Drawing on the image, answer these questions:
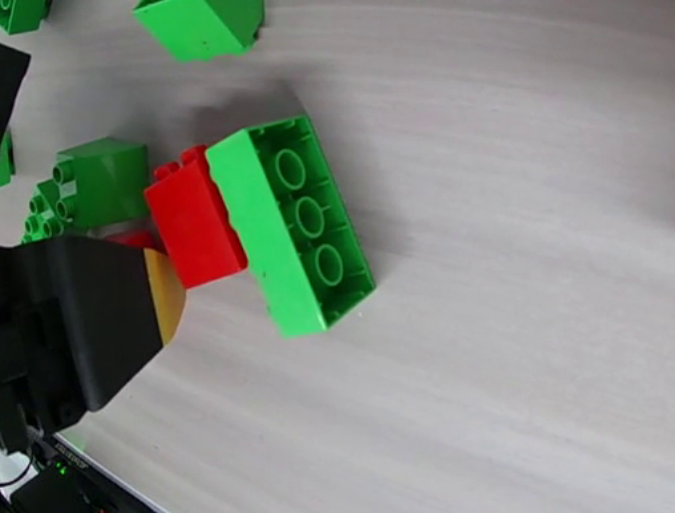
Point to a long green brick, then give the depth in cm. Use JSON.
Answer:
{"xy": [292, 225], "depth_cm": 16.4}

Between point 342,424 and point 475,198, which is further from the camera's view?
point 342,424

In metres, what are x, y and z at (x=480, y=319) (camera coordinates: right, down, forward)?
(0.044, 0.019, 0.171)

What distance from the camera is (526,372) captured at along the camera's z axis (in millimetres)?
168

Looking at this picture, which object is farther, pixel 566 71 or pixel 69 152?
pixel 69 152

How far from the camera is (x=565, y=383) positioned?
161 millimetres

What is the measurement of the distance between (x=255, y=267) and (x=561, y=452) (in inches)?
4.63

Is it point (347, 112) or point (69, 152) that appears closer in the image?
point (347, 112)

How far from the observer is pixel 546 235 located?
150mm

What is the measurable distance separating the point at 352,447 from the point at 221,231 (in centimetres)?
10.7

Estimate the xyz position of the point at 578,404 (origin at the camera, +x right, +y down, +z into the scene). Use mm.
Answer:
(76, 46, 161)

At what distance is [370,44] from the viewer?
0.522ft

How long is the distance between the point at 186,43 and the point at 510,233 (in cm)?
11.9

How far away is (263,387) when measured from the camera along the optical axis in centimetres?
23.6

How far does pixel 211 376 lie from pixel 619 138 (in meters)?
0.200

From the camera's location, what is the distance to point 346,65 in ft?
0.543

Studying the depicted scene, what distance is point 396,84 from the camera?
0.522 feet

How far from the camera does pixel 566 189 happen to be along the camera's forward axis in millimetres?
143
